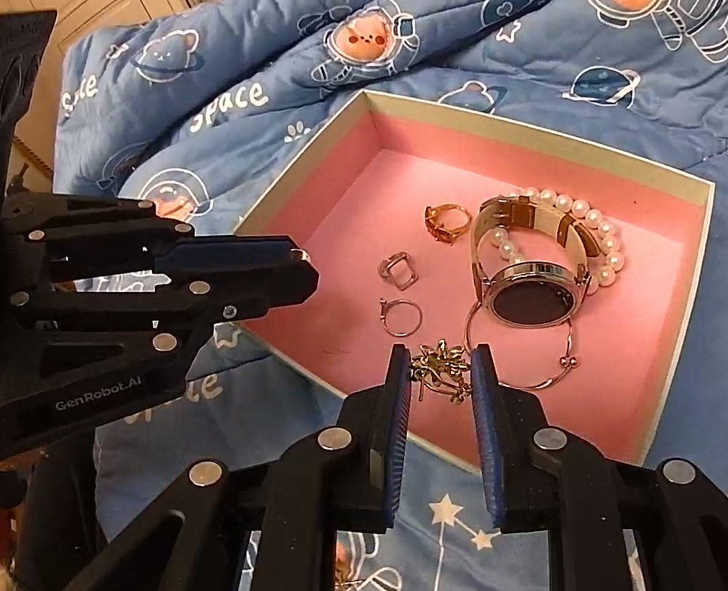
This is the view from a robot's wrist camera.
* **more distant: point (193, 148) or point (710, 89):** Point (193, 148).
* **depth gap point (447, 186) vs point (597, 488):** 0.175 meters.
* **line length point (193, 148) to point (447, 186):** 0.195 meters.
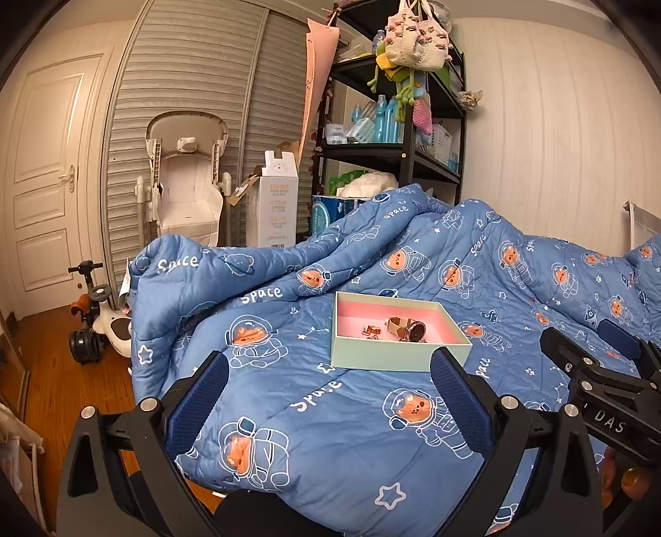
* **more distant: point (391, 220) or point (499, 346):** Point (391, 220).
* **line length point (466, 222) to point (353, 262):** 0.311 meters.
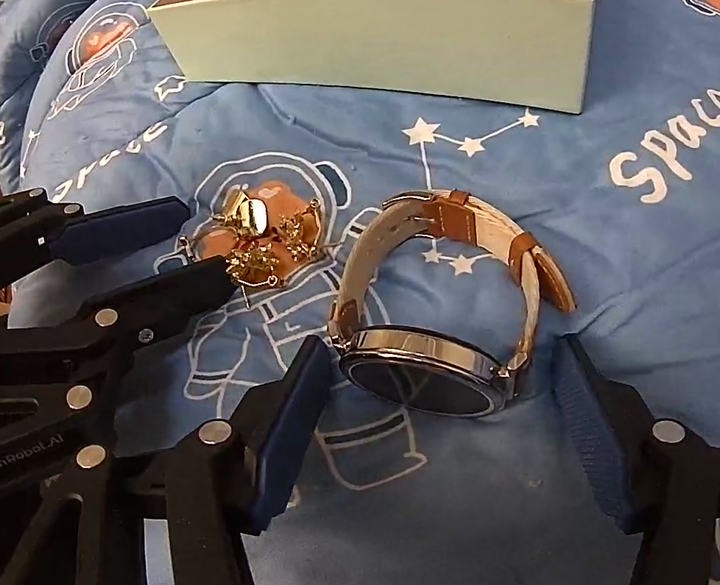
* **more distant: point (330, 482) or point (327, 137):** Point (327, 137).
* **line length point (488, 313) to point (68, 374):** 0.116 meters.
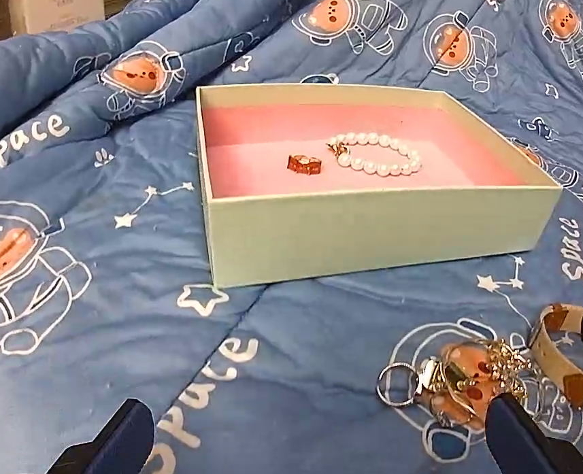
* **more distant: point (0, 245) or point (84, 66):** Point (84, 66).
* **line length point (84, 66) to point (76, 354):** 0.249 meters.
